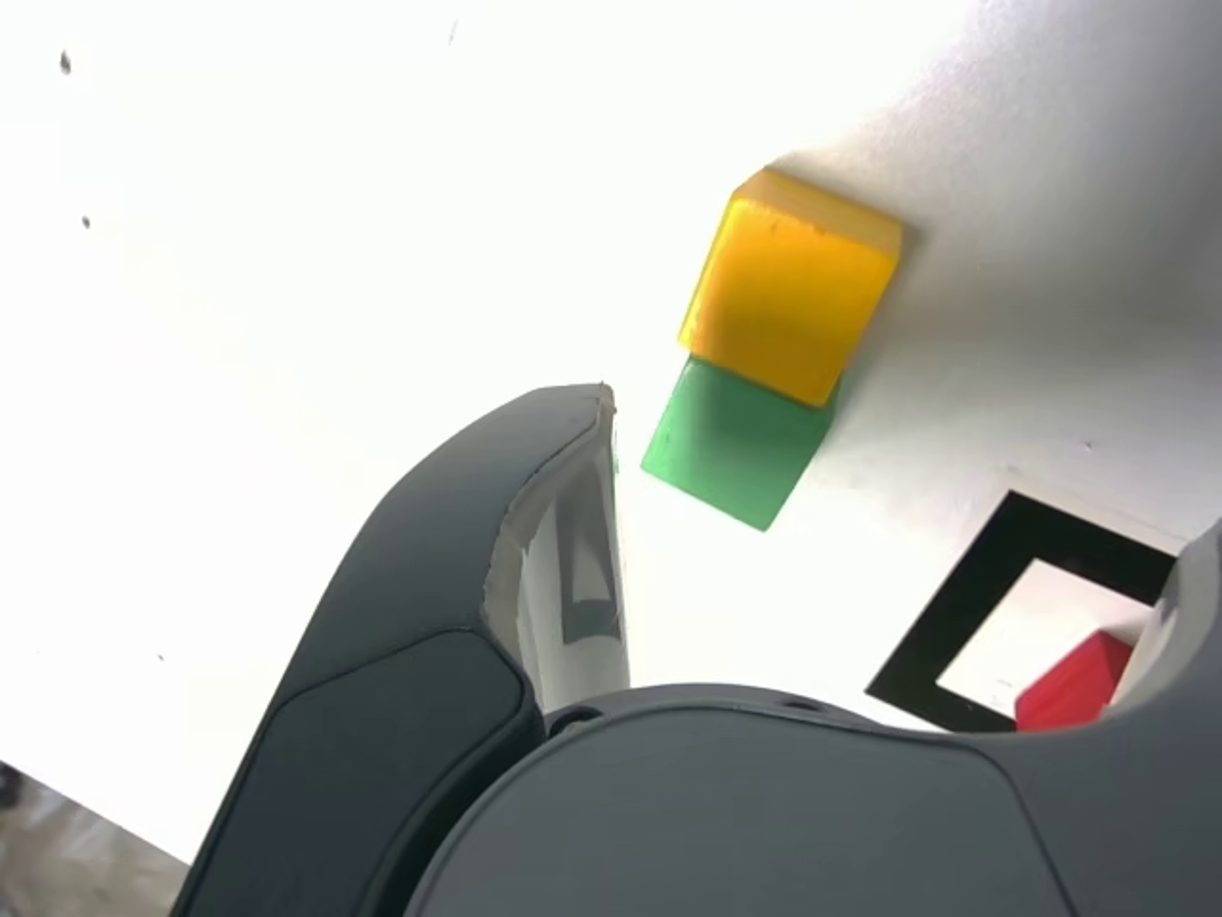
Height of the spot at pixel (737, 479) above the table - 3.6 cm
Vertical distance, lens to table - 21.5 cm
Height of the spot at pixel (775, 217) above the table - 3.8 cm
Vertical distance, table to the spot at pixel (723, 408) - 3.7 cm
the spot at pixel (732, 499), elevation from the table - 3.7 cm
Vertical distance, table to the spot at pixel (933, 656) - 0.0 cm
